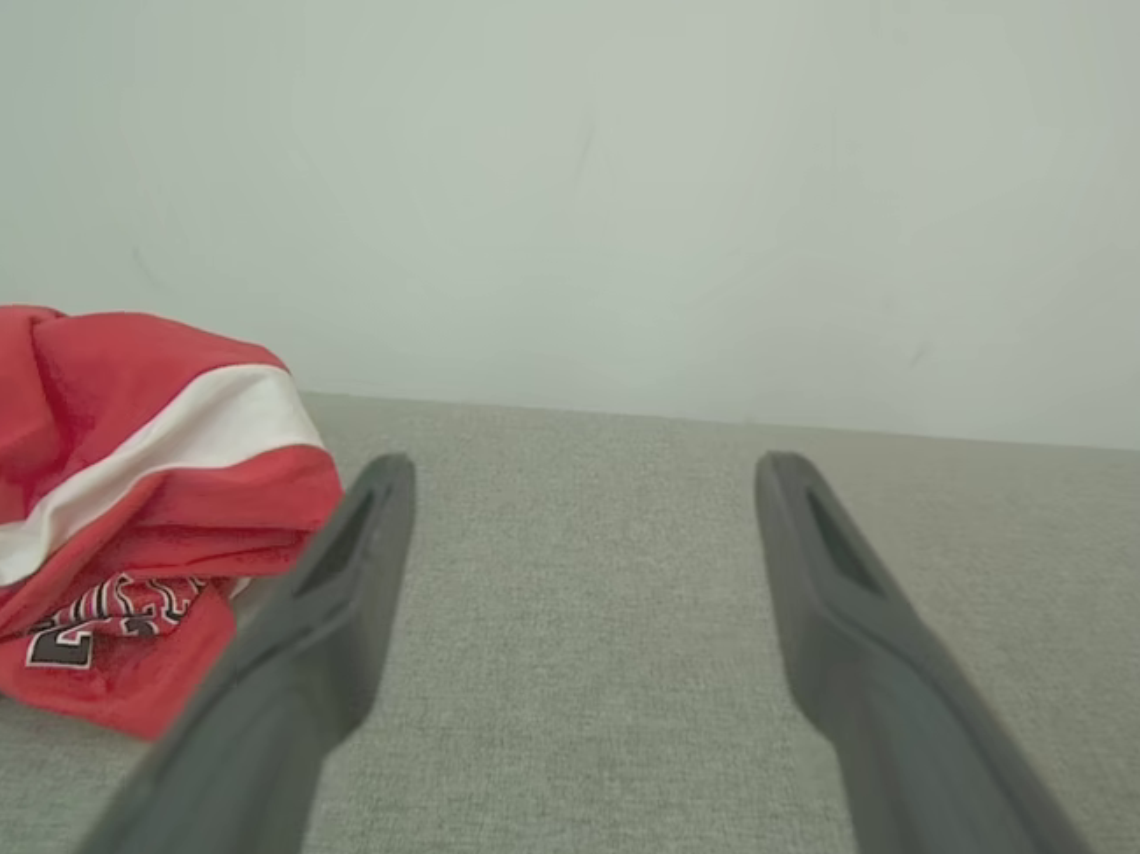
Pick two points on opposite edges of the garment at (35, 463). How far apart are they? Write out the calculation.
True span ≈ 12.2 cm
Opposite edges: (14, 697), (50, 311)
Apparent span = √((50 - 14)² + (697 - 311)²) = 388 px
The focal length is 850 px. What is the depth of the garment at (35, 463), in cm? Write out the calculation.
Depth = focal length · true span / apparent span = 850 · 12.2 / 388 = 26.7 cm
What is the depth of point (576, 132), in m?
0.585
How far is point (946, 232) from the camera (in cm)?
61.1
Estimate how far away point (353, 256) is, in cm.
62.3
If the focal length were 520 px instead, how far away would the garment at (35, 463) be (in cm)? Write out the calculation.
Depth = focal length · true span / apparent span = 520 · 12.2 / 388 = 16.4 cm
